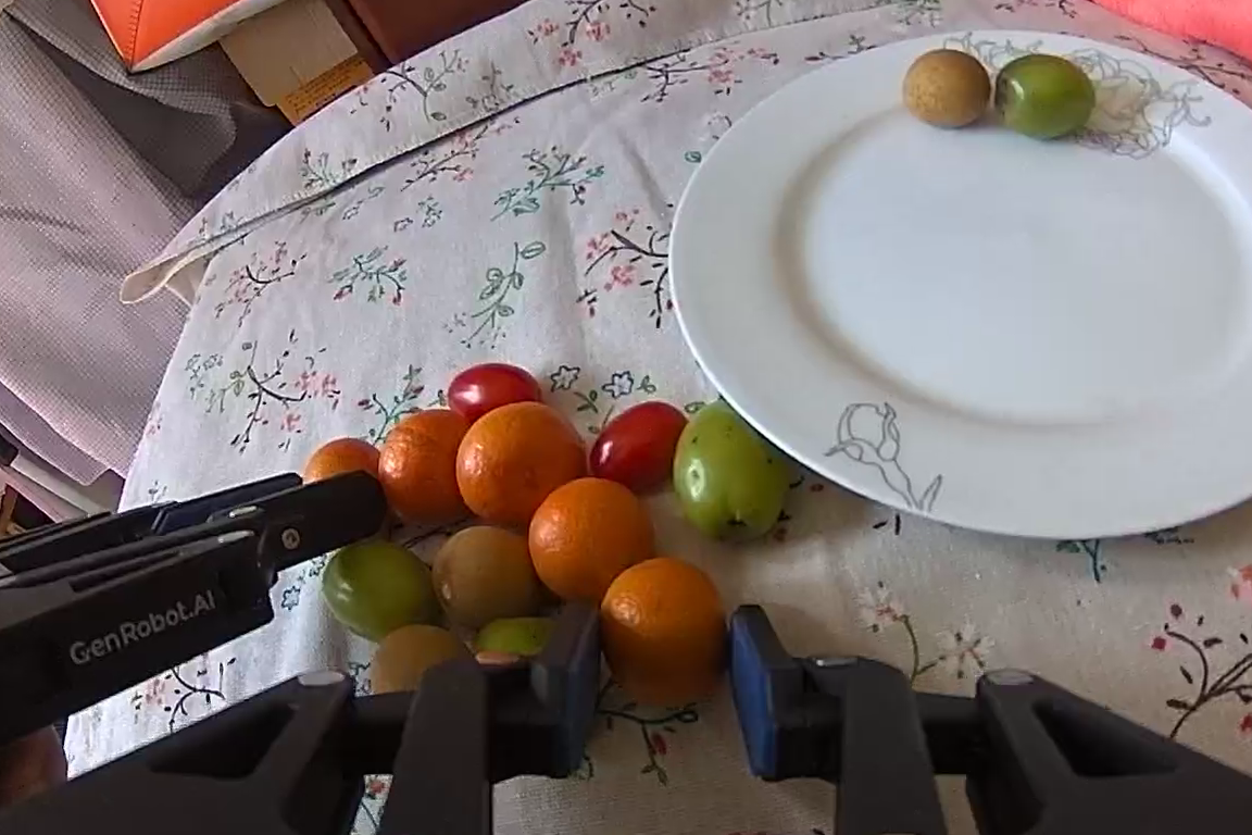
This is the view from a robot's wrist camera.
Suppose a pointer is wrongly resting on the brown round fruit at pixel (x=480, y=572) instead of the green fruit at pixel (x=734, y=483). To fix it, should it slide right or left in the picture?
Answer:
Right.
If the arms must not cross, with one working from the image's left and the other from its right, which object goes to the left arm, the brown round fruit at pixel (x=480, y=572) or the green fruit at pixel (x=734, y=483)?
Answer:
The brown round fruit.
